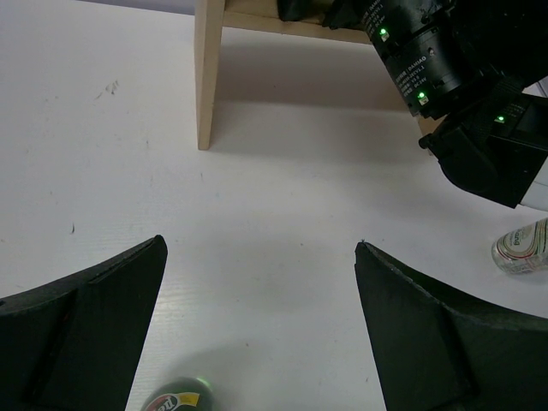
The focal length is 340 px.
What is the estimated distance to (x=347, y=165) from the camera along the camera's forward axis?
0.517m

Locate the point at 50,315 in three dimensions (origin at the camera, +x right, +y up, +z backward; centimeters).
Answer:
(-4.9, -2.4, -7.3)

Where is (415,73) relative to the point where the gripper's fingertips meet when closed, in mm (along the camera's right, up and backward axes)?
(112, 117, -97)

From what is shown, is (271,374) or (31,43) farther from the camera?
(31,43)

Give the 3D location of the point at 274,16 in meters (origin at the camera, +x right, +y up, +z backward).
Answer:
(0.001, 0.170, -0.295)

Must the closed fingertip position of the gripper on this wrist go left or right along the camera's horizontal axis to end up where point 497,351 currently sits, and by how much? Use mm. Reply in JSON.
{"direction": "right", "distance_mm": 43}

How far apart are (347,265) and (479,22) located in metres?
0.313

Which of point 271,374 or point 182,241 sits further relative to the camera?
point 182,241

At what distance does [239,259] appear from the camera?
1.375 feet

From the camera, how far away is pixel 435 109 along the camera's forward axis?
25.9 cm

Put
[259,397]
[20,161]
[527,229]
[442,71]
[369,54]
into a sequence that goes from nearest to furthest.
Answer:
[442,71] → [259,397] → [20,161] → [527,229] → [369,54]

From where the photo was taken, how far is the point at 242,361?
0.373 m

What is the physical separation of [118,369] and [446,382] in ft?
0.311

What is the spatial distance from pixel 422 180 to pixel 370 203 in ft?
0.370

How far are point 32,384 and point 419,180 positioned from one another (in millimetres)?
556

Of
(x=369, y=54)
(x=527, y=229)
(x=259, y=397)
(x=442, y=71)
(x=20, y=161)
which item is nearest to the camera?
(x=442, y=71)

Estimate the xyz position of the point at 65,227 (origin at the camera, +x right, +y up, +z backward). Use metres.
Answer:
(-0.241, -0.023, -0.387)

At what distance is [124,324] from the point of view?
11.0 cm

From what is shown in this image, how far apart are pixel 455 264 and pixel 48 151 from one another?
0.578m

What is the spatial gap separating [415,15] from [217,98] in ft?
1.090

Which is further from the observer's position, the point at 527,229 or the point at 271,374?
the point at 527,229

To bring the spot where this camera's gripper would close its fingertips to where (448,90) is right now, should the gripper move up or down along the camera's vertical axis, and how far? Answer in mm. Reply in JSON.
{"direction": "up", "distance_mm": 101}

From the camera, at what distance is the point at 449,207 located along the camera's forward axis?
0.531m

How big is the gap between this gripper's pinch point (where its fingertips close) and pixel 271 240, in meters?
0.291

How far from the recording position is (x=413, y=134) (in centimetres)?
57.9

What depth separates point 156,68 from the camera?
0.507m

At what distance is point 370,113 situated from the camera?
57.4 centimetres
